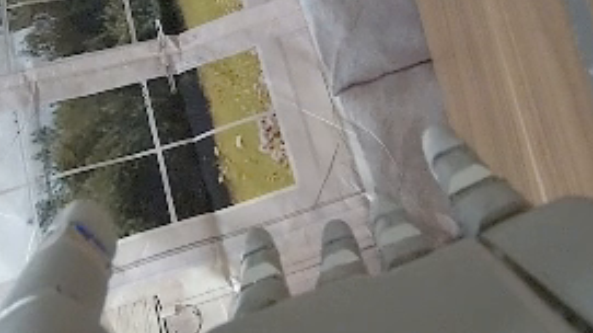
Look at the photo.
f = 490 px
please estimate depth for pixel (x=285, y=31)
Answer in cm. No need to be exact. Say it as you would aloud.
Fifty-two centimetres.

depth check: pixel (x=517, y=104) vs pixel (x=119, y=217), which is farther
Pixel (x=119, y=217).

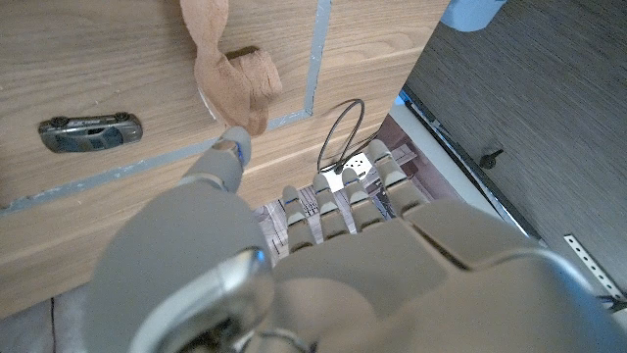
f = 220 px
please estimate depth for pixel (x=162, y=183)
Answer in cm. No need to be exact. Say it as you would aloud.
Thirty-three centimetres.

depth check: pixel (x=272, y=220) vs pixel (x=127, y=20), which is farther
Pixel (x=272, y=220).

